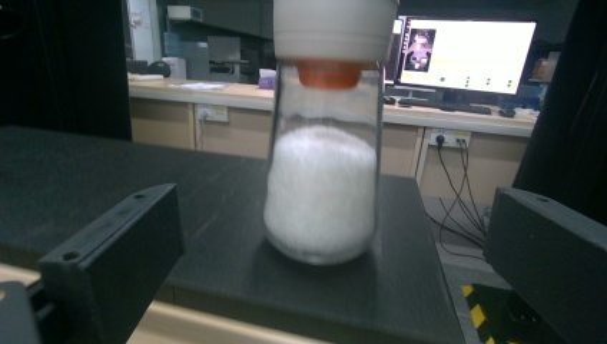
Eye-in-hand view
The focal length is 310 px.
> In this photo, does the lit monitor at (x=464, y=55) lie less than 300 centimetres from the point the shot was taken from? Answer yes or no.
Yes
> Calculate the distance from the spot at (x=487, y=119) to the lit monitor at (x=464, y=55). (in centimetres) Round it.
Roughly 41 centimetres.
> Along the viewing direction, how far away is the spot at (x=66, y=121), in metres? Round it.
Approximately 1.38 metres.
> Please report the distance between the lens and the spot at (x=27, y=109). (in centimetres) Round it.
About 137 centimetres.
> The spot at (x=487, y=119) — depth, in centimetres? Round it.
The camera is 139 centimetres from the spot at (x=487, y=119).
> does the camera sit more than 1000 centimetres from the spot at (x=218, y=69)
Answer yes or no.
No
